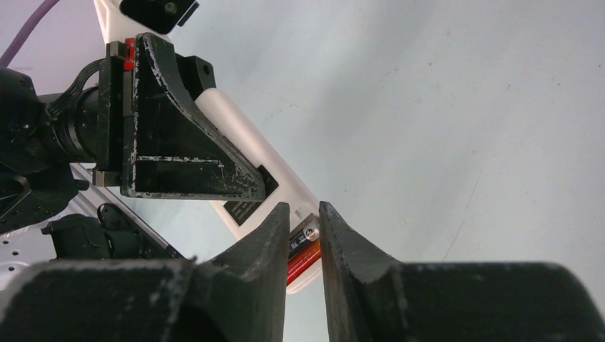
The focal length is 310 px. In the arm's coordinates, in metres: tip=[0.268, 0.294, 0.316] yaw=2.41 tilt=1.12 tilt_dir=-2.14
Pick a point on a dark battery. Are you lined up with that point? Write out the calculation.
Dark battery: pixel (305, 235)
Where the gripper would land, going straight down: (372, 227)
Gap right in the picture ≈ -0.006 m
Gap up in the picture ≈ -0.014 m
Picture right, in the arm's axes = (cos(yaw), sin(yaw)) = (cos(2.41), sin(2.41)) = (-0.744, 0.668)
Picture up, in the arm's axes = (-sin(yaw), cos(yaw)) = (-0.668, -0.744)
Move = gap right * picture right + gap up * picture up = -0.006 * (-0.744, 0.668) + (-0.014) * (-0.668, -0.744) = (0.014, 0.006) m
Goal = tip + move = (0.268, 0.294) + (0.014, 0.006) = (0.282, 0.300) m
Length of the move = sqrt(0.014^2 + 0.006^2) = 0.015 m
Lined up (within 0.02 m)? 0.015 < 0.02, so yes
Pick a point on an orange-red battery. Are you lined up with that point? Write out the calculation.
Orange-red battery: pixel (303, 260)
Where the gripper would land, going straight down: (372, 227)
Gap right in the picture ≈ -0.009 m
Gap up in the picture ≈ -0.027 m
Picture right, in the arm's axes = (cos(yaw), sin(yaw)) = (cos(2.41), sin(2.41)) = (-0.744, 0.668)
Picture up, in the arm's axes = (-sin(yaw), cos(yaw)) = (-0.668, -0.744)
Move = gap right * picture right + gap up * picture up = -0.009 * (-0.744, 0.668) + (-0.027) * (-0.668, -0.744) = (0.025, 0.014) m
Goal = tip + move = (0.268, 0.294) + (0.025, 0.014) = (0.293, 0.308) m
Length of the move = sqrt(0.025^2 + 0.014^2) = 0.029 m
Lined up (within 0.02 m)? 0.029 >= 0.02, so no
